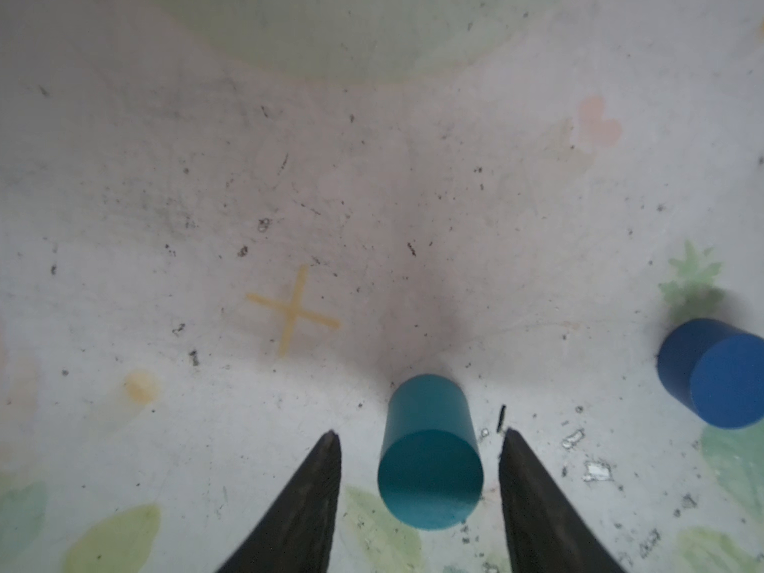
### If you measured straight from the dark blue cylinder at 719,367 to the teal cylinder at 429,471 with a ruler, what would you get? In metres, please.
Straight line: 0.094 metres.

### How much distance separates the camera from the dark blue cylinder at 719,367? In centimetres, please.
Close to 10.5 centimetres.

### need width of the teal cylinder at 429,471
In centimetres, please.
Just about 2.7 centimetres.

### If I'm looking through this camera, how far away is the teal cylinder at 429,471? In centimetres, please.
I'd estimate 9.4 centimetres.

